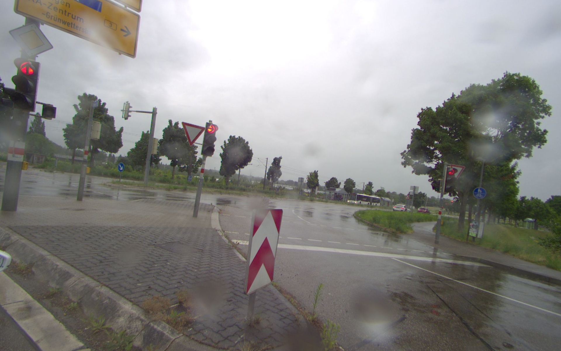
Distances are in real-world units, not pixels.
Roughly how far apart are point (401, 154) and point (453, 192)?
833 cm

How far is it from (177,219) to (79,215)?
2628 mm

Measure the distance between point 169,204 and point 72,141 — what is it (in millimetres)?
31668

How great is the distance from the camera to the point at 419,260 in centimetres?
885

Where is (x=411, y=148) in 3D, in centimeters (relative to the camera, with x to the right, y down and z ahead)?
(971, -250, 2162)

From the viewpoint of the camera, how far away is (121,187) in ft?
61.4

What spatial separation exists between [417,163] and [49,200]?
20.8 m

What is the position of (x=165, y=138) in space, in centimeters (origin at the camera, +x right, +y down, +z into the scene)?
(-1723, -638, 4267)

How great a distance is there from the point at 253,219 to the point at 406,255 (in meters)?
6.25

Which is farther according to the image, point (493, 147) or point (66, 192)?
point (493, 147)

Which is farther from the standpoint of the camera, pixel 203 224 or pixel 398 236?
pixel 398 236

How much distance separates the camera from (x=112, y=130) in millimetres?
38233

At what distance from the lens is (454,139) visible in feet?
59.1

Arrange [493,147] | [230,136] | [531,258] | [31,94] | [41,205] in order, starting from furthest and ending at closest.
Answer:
[230,136] → [493,147] → [531,258] → [41,205] → [31,94]

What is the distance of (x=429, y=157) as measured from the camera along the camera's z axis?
68.7 ft

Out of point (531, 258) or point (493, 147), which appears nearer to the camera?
point (531, 258)

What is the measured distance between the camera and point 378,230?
16.7 metres

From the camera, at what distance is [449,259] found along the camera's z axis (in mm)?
9895

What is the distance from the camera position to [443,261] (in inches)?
362

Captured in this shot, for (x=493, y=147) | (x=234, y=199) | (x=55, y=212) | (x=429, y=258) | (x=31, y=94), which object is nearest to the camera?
(x=31, y=94)

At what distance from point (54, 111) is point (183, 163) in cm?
5670

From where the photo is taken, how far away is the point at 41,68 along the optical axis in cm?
699

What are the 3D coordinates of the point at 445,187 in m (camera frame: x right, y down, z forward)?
(7.50, 0.20, 13.19)
